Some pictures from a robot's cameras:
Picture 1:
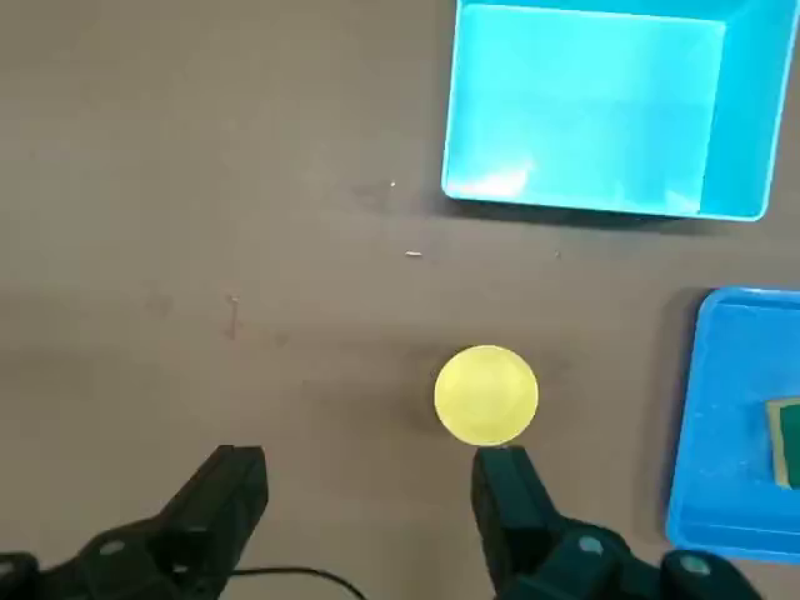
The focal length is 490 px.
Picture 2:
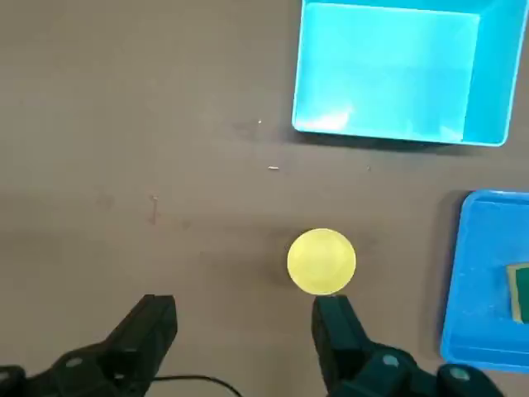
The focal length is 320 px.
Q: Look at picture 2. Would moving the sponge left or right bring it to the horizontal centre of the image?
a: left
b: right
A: a
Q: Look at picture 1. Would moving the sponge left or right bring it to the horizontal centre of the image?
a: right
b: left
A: b
